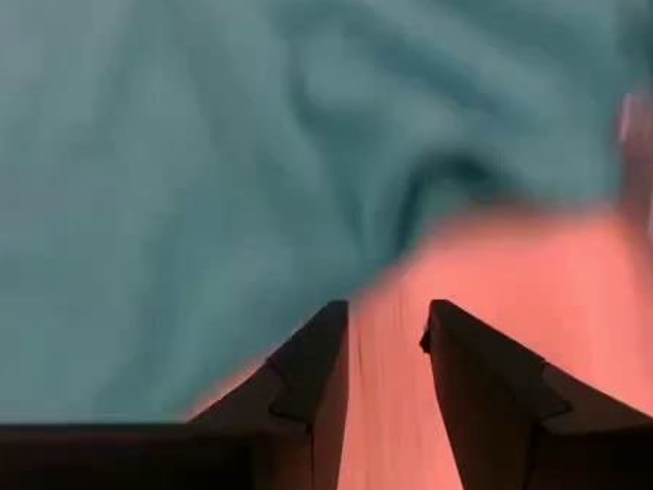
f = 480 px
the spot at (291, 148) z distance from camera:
17.7 cm.
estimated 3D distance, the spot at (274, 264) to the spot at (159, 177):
5.6 cm.
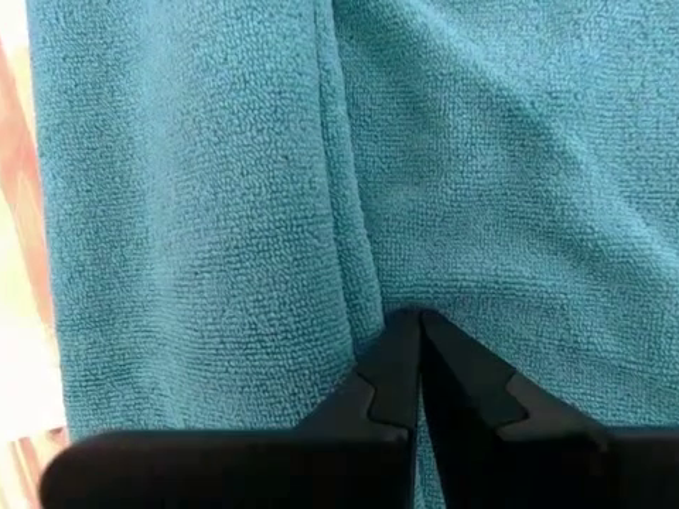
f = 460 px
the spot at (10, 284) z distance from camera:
13.5 cm.
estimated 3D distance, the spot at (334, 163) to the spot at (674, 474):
8.4 cm.
